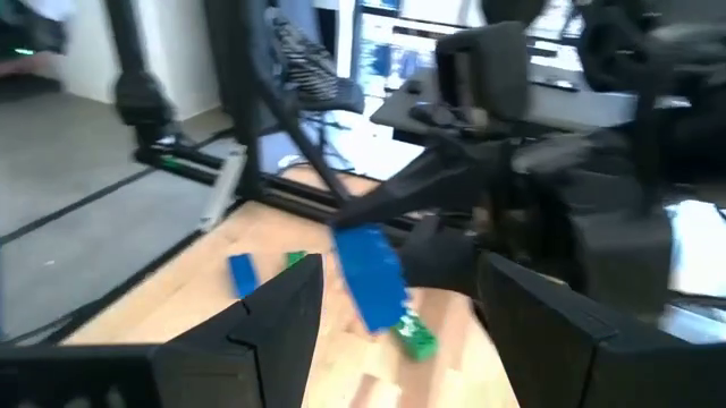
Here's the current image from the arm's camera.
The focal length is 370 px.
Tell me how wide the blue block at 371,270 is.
2.4 centimeters.
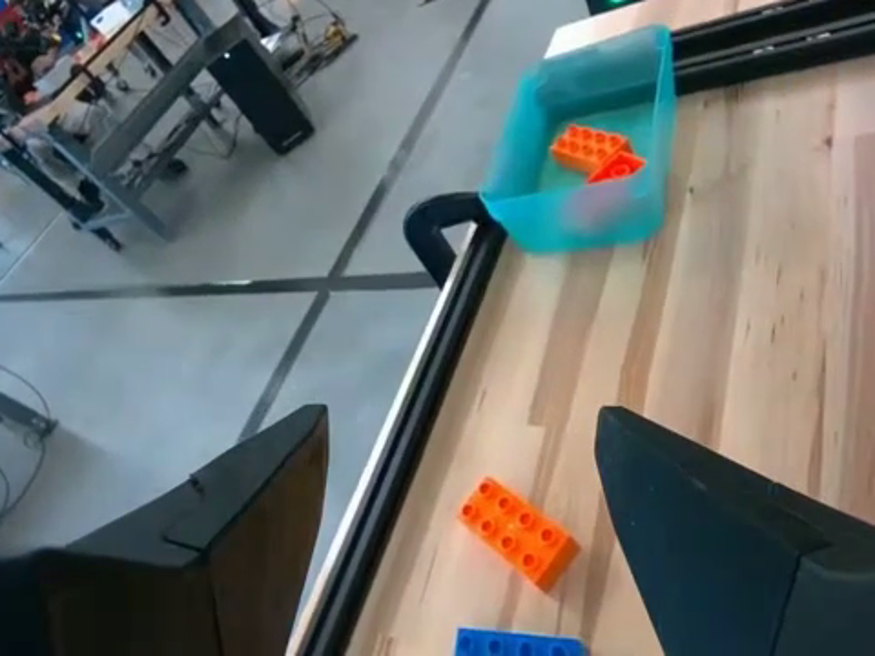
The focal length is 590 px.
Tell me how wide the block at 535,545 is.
3.0 centimeters.
